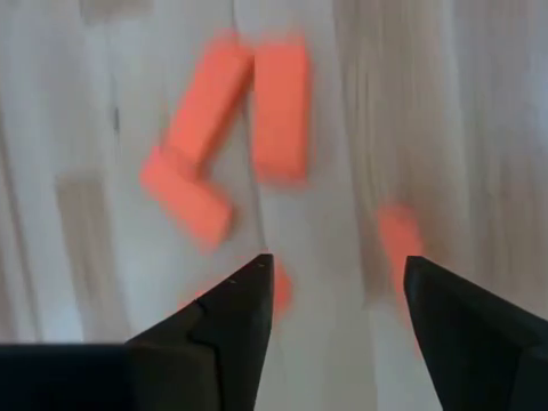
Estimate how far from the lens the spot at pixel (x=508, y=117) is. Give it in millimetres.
126 mm
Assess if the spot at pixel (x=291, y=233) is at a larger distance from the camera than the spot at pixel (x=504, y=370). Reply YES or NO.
YES
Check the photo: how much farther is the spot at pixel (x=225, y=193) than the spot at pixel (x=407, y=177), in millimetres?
36 mm
